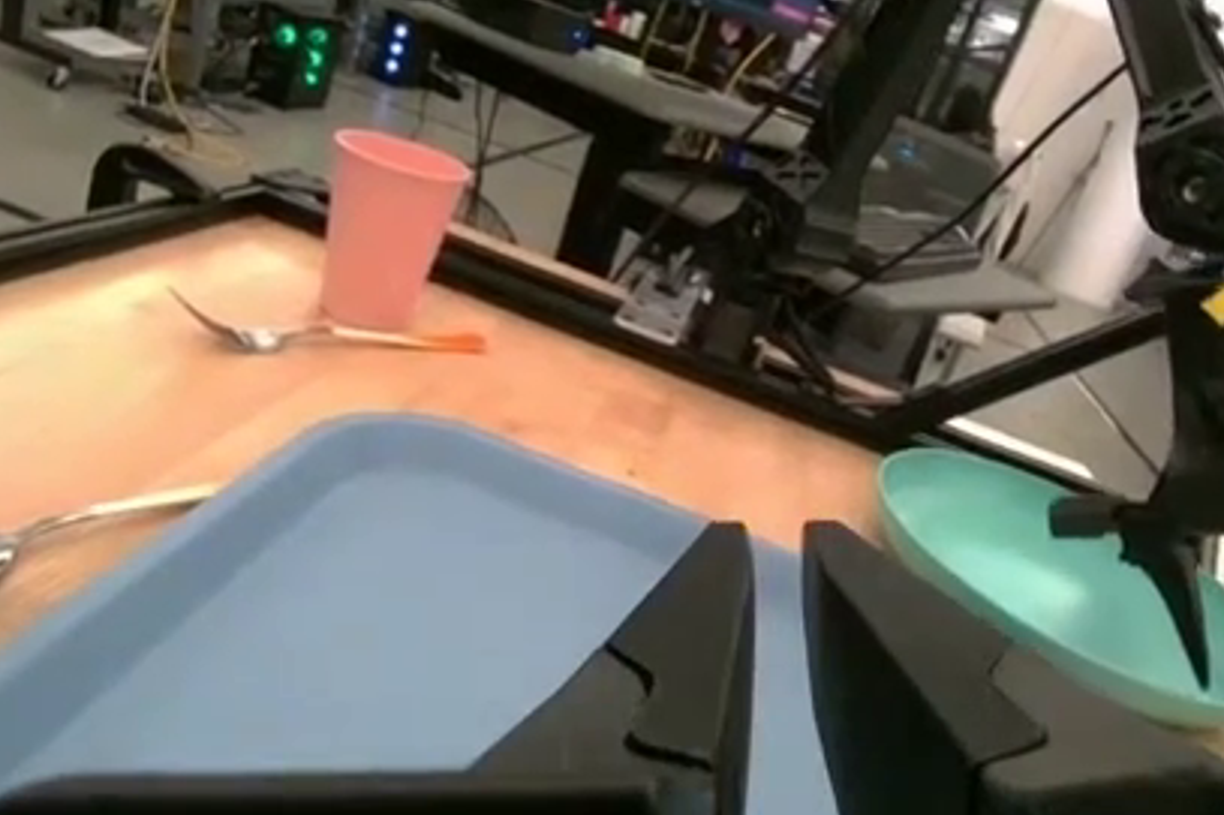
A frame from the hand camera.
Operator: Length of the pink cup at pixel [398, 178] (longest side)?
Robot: 11.8 cm
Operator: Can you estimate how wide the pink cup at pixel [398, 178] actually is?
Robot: 6.7 cm
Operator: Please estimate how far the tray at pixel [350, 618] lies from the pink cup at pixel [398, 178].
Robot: 29.4 cm
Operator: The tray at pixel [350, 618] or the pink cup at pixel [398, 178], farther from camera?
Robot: The pink cup
